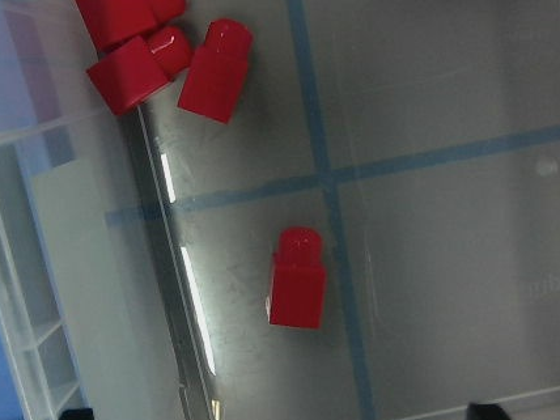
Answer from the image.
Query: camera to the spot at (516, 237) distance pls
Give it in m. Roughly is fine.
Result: Around 0.41 meters
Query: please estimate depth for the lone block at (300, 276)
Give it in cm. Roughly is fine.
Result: Around 36 centimeters
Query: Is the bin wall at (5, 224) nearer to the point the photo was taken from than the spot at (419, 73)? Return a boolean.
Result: True
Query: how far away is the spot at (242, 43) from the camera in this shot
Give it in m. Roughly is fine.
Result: Around 0.34 meters
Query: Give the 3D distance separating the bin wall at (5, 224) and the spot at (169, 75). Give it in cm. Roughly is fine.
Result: Around 15 centimeters
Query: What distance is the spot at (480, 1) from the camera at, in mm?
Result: Around 374 millimeters
